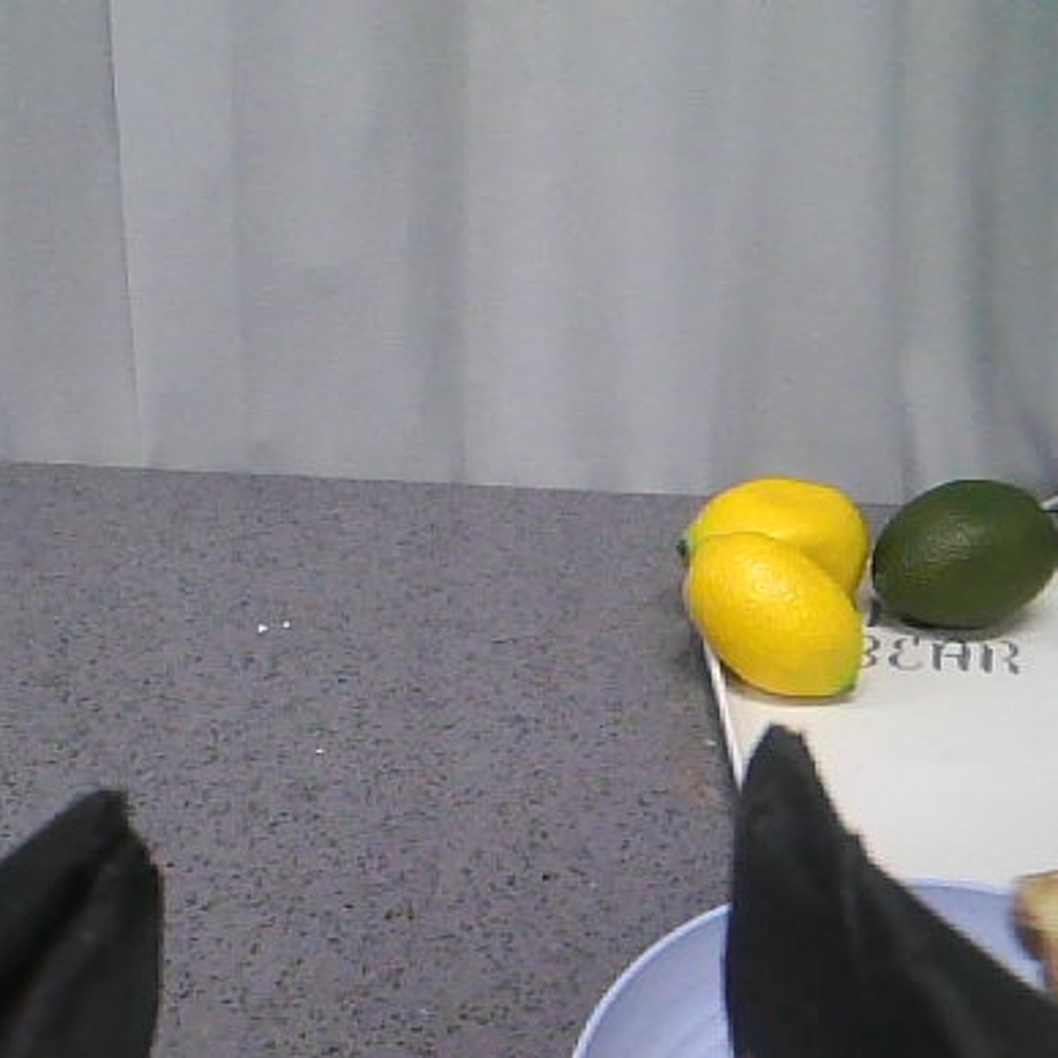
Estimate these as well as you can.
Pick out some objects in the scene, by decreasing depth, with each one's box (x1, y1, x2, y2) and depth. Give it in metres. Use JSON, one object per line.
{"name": "yellow lemon", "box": [679, 477, 870, 594], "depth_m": 0.595}
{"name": "yellow lemon", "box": [684, 532, 864, 698], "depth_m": 0.544}

